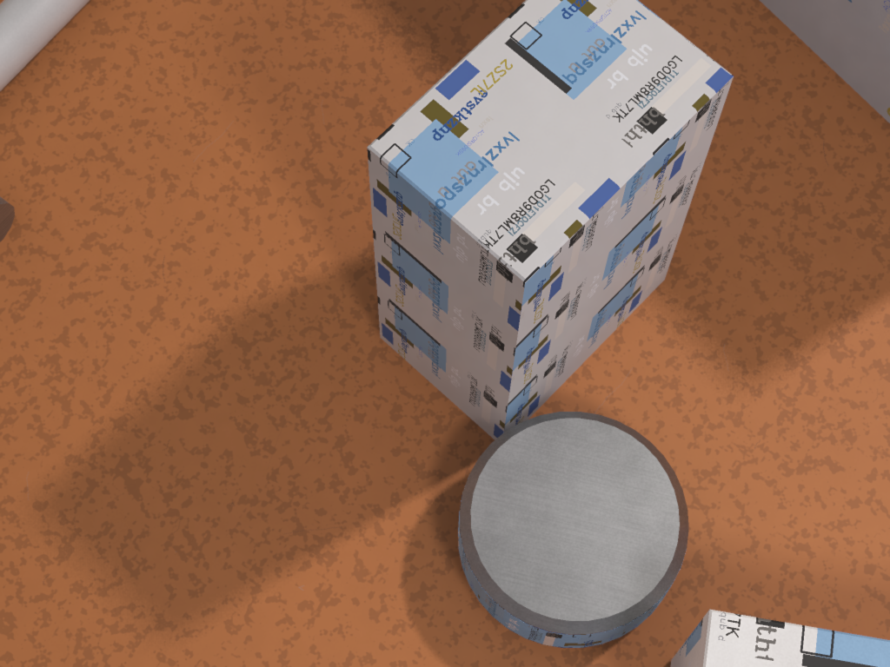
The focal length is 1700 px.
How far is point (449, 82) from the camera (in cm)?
53.8
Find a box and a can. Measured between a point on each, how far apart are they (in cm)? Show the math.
Box: pixel (537, 198), depth ≈ 52.4 cm
Can: pixel (572, 529), depth ≈ 62.4 cm
Difference in the image plane ≈ 11.5 cm
Depth difference = 62.4 − 52.4 = 10.0 cm
Distance = √(difference in the image plane² + depth difference²) = √(11.5² + 10.0²) = 15.2 cm
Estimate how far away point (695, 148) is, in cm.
57.1
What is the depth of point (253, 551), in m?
0.655
